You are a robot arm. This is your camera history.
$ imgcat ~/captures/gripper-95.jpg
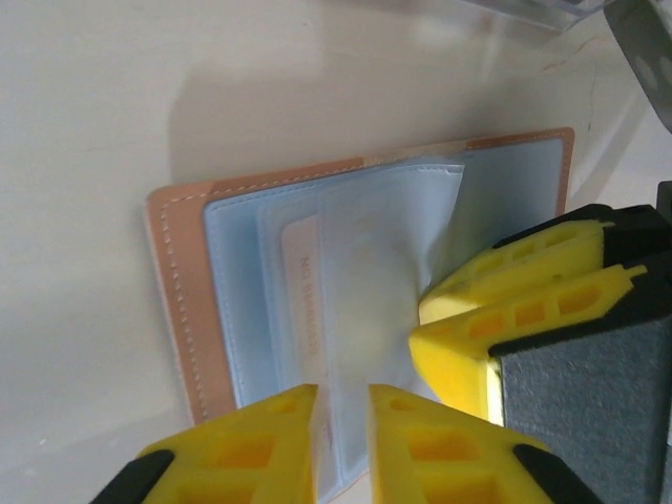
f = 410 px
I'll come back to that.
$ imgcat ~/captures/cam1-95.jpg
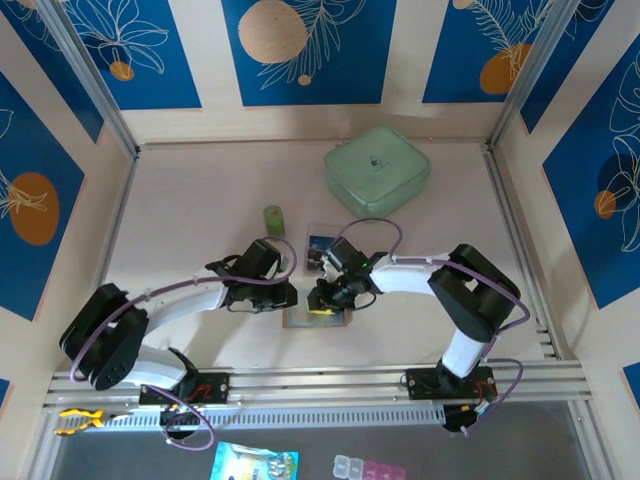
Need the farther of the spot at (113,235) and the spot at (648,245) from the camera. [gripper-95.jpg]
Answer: The spot at (648,245)
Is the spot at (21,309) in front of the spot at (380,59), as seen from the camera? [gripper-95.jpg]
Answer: Yes
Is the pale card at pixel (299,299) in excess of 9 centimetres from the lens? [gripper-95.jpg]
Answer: Yes
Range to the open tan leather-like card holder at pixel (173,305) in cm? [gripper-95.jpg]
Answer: 10.2 centimetres
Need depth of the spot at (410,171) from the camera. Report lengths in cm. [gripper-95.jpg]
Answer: 13.0 centimetres
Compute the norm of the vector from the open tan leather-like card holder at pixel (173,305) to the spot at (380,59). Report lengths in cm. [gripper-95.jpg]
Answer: 8.6 centimetres
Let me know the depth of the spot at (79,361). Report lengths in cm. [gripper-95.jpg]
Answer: 9.5 centimetres
